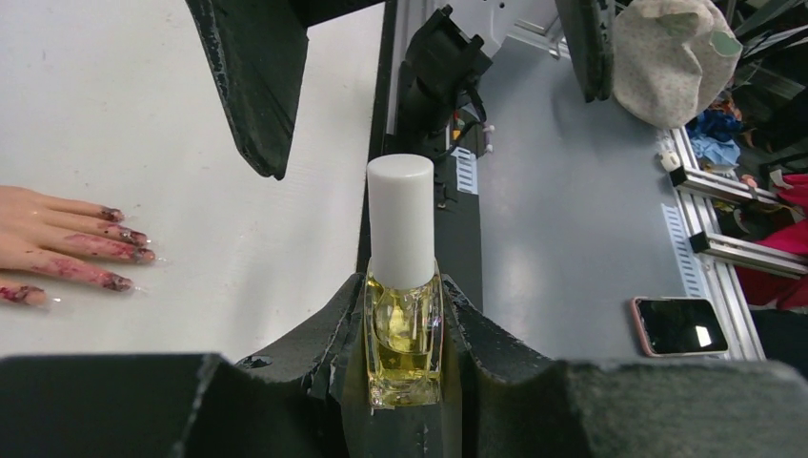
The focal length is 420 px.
**Question:** Seen from the camera, which direction should I sweep my arm to get from the white cap at [399, 172] over to the phone at [677, 323]: right or left?
**Answer:** Right

**Question:** If you flipped this picture across its horizontal axis, on which side of the phone at [677, 323] would the white cap at [399, 172] be: right or left?
**Answer:** Left

**Question:** Viewing this photo on a small screen that starts at the top and scrolls down, which of the phone at [677, 323] or the white cap at [399, 172] comes into view first?
**Answer:** The white cap

